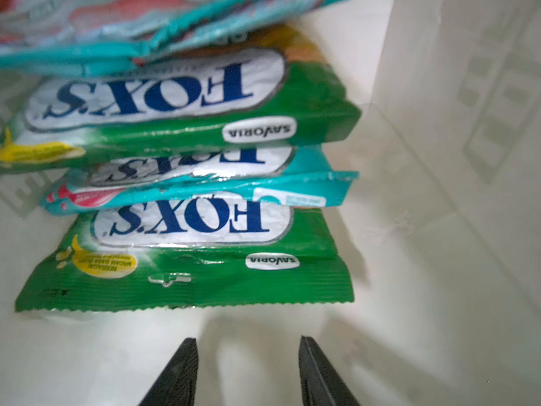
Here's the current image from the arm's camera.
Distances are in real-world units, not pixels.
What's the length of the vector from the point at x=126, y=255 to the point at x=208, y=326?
About 61 mm.
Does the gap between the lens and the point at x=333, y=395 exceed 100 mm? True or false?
false
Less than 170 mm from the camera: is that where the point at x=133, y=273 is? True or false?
true
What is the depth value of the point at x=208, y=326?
Maybe 126 mm.
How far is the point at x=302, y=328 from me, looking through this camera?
About 136 mm from the camera.
